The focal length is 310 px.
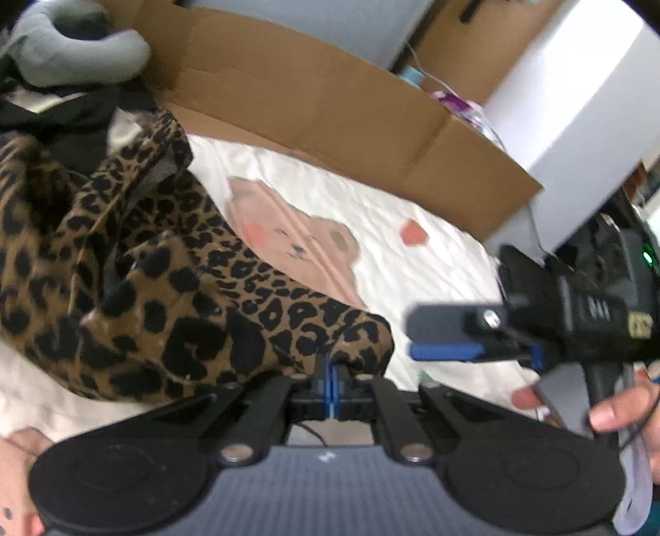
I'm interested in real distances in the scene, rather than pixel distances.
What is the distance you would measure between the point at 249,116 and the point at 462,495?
0.614 metres

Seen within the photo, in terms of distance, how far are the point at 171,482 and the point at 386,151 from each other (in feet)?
1.818

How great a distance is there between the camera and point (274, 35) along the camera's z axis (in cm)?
40.0

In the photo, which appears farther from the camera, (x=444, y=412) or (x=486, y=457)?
(x=444, y=412)

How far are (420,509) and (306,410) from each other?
0.059 meters

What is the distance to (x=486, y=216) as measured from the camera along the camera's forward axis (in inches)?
22.58

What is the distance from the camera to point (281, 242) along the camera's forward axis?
1.093 feet

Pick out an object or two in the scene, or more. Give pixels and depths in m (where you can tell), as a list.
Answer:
- cardboard box (330, 103): 0.465 m
- bear-print bedspread (413, 264)

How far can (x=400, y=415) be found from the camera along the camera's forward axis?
0.240ft

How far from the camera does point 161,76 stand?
431 mm

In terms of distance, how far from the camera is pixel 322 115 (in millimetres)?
481

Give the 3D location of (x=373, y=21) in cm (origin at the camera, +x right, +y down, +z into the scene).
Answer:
(9.4, -56.2, 47.7)

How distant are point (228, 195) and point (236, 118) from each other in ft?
0.911

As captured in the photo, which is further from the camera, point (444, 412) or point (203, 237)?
point (203, 237)

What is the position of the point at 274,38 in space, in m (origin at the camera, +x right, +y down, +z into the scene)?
(-0.096, -0.425, 0.404)

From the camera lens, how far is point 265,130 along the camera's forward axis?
53.0 cm

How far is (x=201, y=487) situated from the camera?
1.71 inches

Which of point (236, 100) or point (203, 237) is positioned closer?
point (203, 237)
